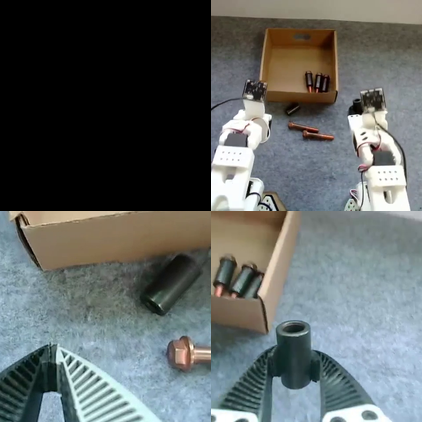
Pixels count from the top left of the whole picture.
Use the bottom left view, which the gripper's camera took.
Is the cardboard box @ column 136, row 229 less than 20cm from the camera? Yes.
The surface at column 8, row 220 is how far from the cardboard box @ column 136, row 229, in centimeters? Estimated: 9.4cm.
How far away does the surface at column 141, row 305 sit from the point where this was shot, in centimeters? That's 18.0cm.
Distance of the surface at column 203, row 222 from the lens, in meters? 0.151m or so.
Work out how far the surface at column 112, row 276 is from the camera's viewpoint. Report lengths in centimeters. Approximately 18.4cm.
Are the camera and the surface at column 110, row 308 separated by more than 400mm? No.
